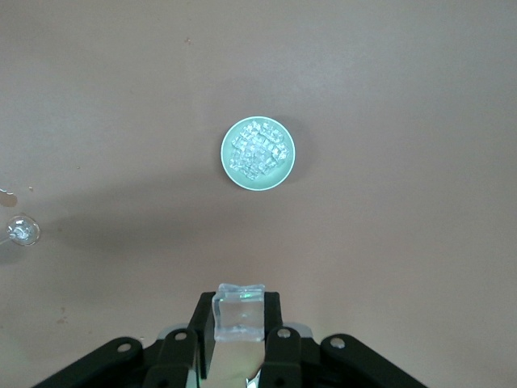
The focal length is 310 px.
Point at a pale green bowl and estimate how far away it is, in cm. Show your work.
Position in the image: (270, 181)
Opposite edges: (220, 153), (295, 153)
Apparent size = 295 - 220 = 75 px
Actual size ≈ 13.5 cm
Distance = focal length · actual size / apparent size = 310 · 13.5 / 75 = 55.8 cm
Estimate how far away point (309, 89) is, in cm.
58.4
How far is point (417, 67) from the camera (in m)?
0.570
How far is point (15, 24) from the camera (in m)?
0.568
